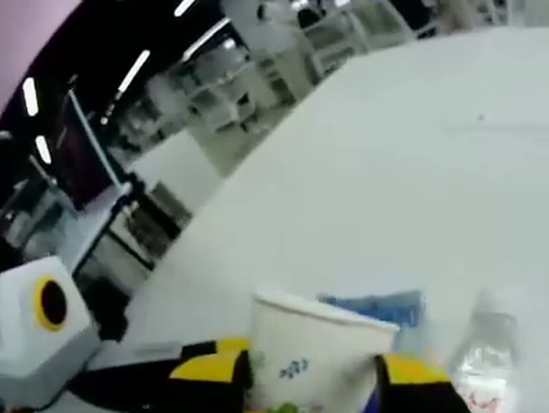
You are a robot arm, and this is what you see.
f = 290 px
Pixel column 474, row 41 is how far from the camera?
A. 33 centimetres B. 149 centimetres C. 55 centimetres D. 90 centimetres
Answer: C
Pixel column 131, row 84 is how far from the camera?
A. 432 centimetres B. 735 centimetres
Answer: A
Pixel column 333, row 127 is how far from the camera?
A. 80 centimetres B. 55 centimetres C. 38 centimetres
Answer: B
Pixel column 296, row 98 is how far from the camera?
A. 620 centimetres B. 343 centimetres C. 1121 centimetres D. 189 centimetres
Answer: B
